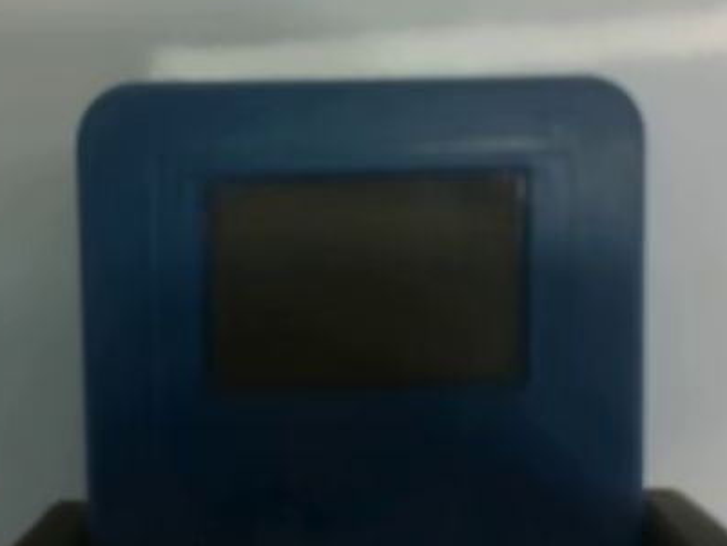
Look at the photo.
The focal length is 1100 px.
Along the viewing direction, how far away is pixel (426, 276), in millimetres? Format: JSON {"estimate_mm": 103}
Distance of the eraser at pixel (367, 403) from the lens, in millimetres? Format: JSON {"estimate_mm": 102}
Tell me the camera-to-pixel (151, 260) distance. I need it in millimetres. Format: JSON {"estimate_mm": 101}
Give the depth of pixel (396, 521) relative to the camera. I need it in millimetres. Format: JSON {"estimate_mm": 103}
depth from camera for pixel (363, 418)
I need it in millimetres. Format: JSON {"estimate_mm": 102}
